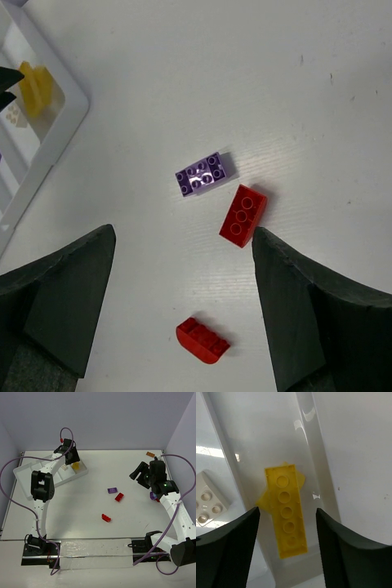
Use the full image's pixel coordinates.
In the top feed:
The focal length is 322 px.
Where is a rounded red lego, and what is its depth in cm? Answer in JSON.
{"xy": [203, 341], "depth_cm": 38.5}
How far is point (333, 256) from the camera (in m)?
0.32
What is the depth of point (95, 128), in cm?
48.5
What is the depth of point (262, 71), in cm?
34.8
